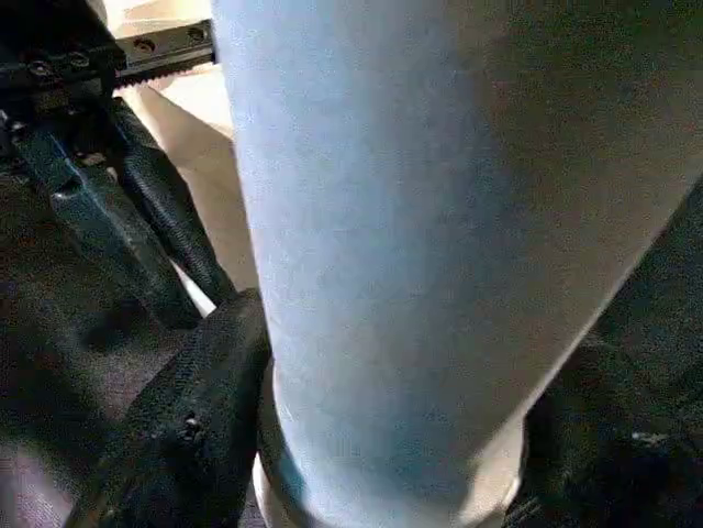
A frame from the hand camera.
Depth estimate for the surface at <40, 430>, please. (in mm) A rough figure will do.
Maybe 179mm.

